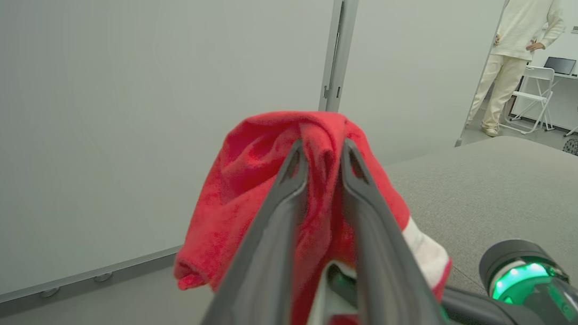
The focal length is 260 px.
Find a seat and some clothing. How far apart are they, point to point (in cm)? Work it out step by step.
Seat: pixel (540, 75), depth ~ 257.8 cm
Clothing: pixel (504, 69), depth ~ 246.2 cm
Gap across the image ~ 46.8 cm
Depth gap = 257.8 - 246.2 = 11.6 cm
Straight-line distance = sqrt(gap across the image**2 + depth gap**2) = sqrt(46.8**2 + 11.6**2) = 48.2 cm
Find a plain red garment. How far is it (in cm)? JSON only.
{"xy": [255, 149], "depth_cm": 11.2}
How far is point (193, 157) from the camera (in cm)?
59.9
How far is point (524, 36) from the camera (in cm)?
230.6
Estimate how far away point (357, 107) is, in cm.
87.0
